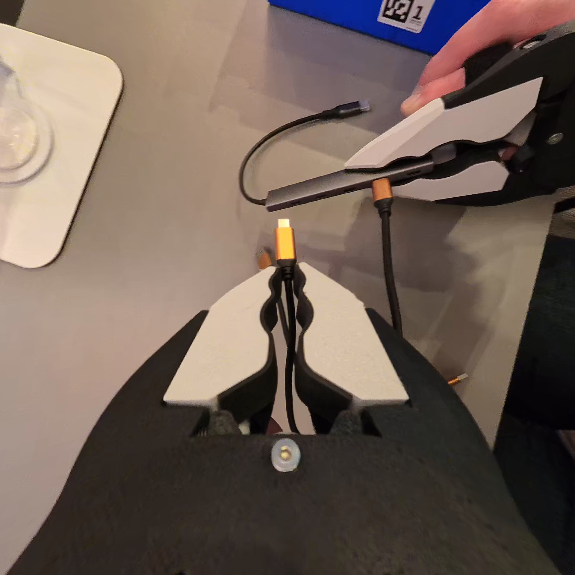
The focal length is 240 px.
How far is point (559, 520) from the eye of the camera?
0.242 meters

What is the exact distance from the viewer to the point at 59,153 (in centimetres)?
24.3

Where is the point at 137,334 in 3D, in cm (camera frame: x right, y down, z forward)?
(-14.7, 4.6, 23.6)

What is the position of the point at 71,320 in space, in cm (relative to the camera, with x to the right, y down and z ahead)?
(-21.4, 3.3, 23.9)

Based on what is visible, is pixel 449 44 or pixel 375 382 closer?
pixel 375 382

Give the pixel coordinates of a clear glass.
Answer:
[22,137]

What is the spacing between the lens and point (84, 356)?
0.237 meters

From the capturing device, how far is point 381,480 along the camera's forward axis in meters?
0.045

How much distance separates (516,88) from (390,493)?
186 mm

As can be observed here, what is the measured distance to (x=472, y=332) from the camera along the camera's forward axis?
226 millimetres

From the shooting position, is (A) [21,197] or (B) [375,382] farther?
(A) [21,197]

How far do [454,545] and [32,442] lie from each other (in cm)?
35.5

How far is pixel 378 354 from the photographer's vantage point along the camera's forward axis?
0.075 meters

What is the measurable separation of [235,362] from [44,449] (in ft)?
0.998

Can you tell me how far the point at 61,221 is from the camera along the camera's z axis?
240 millimetres

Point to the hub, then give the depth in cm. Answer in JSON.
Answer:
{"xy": [342, 190], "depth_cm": 17.7}

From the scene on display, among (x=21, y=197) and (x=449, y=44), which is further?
(x=21, y=197)

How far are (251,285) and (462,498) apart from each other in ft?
0.293

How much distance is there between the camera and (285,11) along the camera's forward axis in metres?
0.245
